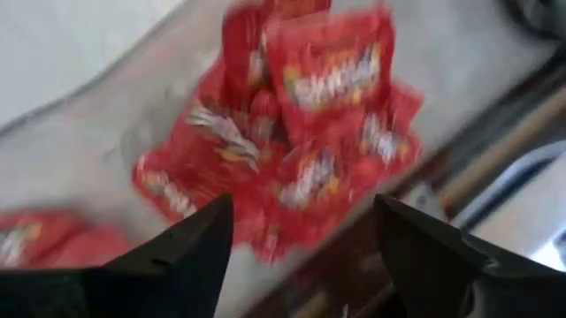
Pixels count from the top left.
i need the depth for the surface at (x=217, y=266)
8.1 centimetres
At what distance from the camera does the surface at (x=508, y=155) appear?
24.7 centimetres
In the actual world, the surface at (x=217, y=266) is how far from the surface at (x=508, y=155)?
27.5 centimetres
